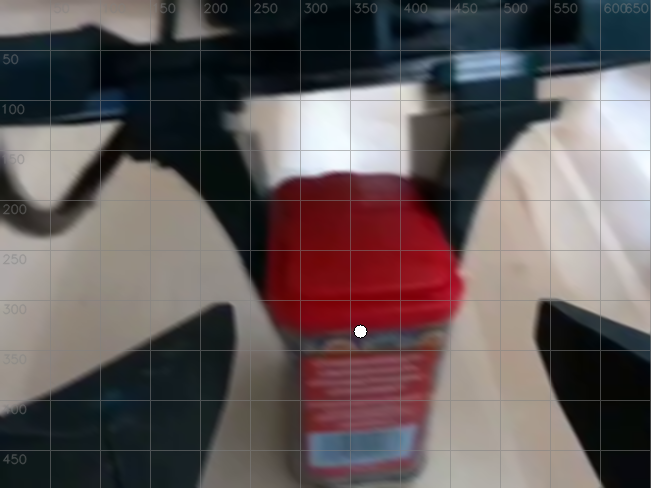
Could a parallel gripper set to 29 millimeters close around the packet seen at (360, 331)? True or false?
false
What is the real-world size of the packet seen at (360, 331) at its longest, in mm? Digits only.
102
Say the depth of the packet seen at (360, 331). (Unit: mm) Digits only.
114
